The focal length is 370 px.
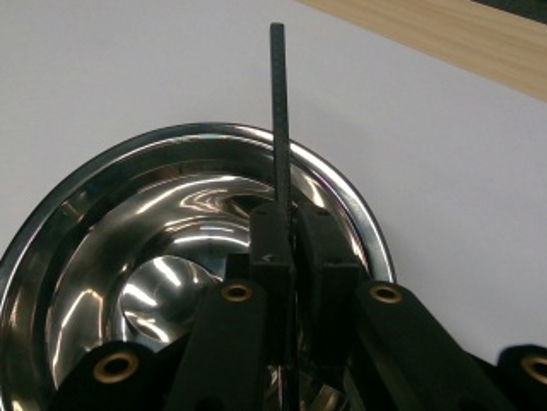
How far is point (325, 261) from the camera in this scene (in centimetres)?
7.6

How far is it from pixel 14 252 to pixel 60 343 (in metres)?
0.038

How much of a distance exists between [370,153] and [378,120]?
0.024 meters

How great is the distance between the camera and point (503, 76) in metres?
0.257

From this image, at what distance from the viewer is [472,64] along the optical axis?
0.865 feet

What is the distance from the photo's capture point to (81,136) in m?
0.222

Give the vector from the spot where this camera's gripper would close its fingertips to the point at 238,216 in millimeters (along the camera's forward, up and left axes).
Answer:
(55, 4, 18)

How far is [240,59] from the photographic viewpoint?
0.247 m

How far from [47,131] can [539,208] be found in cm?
27.8

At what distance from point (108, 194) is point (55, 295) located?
0.045 meters

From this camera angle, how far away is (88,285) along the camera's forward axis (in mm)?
150

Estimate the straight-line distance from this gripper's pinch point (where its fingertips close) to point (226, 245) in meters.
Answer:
0.061

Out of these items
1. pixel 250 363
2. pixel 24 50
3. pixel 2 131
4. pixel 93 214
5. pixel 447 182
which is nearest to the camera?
pixel 250 363

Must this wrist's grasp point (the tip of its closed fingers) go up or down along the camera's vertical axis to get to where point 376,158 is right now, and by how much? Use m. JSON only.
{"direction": "up", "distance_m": 0.034}

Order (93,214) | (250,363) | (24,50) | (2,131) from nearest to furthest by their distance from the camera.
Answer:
(250,363), (93,214), (2,131), (24,50)

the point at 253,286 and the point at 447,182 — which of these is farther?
the point at 447,182

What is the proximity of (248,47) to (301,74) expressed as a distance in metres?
0.045

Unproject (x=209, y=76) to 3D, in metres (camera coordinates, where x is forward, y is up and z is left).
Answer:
(0.241, 0.085, 0.042)

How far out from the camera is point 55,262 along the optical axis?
140 mm

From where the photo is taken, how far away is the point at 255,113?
0.223 meters

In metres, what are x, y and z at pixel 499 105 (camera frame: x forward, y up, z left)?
(0.216, 0.056, -0.127)

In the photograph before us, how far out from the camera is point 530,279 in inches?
6.62

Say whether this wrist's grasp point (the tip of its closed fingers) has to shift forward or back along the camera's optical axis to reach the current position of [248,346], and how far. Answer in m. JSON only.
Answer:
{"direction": "back", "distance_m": 0.055}

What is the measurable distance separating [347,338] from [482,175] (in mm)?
154

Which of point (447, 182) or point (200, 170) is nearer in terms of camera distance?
point (200, 170)

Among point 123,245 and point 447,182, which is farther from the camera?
point 447,182

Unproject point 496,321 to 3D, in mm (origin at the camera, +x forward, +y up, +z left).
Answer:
(160, -48, -93)
